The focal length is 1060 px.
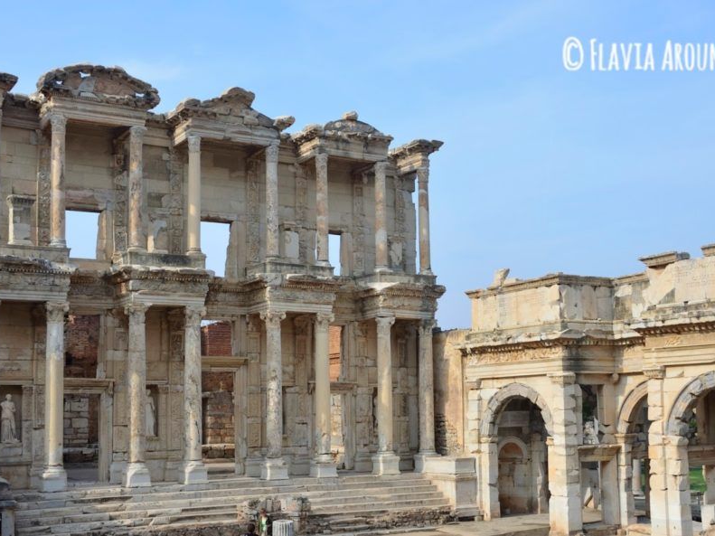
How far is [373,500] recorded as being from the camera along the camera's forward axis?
974 inches

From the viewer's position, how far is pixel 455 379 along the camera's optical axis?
27.7m

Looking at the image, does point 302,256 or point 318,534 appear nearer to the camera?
point 318,534

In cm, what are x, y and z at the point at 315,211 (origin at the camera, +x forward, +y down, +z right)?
(2803, -148, -110)

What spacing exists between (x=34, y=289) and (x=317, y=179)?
7.71 meters

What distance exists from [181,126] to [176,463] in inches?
319

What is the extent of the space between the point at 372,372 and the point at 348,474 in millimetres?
2919

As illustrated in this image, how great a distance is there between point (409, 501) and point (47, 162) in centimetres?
1169

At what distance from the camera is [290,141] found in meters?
27.9

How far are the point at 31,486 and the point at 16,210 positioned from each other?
242 inches

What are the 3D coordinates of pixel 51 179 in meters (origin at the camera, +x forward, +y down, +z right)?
(23.78, -1.98, -6.81)

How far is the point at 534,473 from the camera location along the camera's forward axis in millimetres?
26605

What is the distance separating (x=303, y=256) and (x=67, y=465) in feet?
31.8

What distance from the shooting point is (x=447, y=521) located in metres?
24.8

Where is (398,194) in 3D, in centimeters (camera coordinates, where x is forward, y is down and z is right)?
(2972, -206, 114)

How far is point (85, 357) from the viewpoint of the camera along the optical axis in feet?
104

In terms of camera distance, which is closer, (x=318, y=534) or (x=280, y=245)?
(x=318, y=534)

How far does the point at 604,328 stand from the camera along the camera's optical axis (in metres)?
22.4

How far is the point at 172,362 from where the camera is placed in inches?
1013

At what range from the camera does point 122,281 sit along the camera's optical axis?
24.2 m
